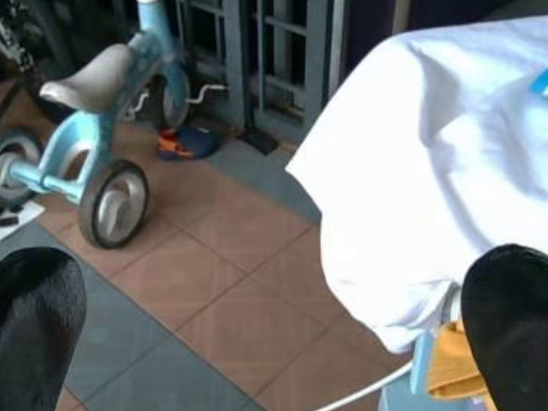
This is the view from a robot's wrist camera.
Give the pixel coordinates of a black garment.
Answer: No black garment in view, so I can't say.
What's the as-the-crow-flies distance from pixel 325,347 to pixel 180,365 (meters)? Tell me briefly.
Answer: Looks like 0.239 metres.
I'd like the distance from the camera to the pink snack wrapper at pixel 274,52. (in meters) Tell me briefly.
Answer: This image doesn't seem to have a pink snack wrapper in it.
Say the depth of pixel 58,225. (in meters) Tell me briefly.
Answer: The camera is 1.256 metres from pixel 58,225.
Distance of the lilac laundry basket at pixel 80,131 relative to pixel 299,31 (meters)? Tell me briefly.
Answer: No lilac laundry basket in view, so I can't say.
